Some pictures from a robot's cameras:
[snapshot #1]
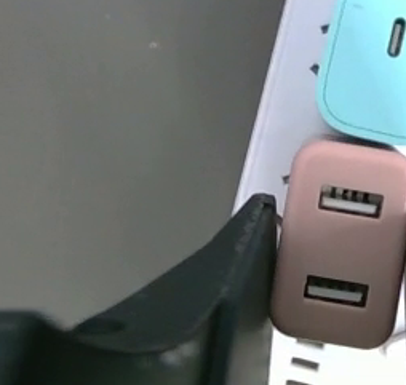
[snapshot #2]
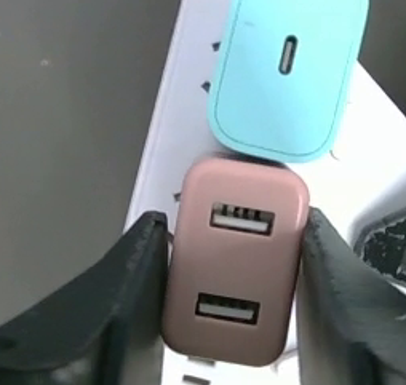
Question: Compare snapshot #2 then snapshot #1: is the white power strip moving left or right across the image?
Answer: right

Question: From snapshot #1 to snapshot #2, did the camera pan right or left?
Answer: right

